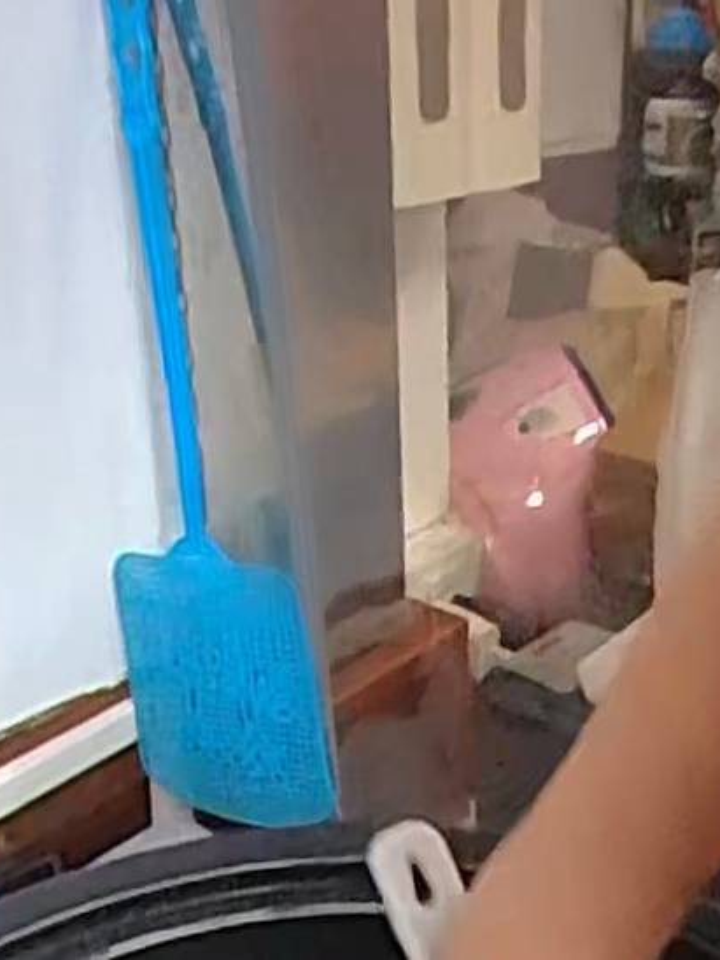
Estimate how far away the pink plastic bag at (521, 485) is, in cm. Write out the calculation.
Edge pixels: (554, 343), (516, 617)
True size ≈ 24.1 cm
Size in pixels = sqrt((554 - 516)^2 + (617 - 343)^2) = 277 px
Focal length ≈ 1250 px
Distance from the camera = focal length * true size / size in pixels = 1250 * 24.1 / 277 = 108.8 cm
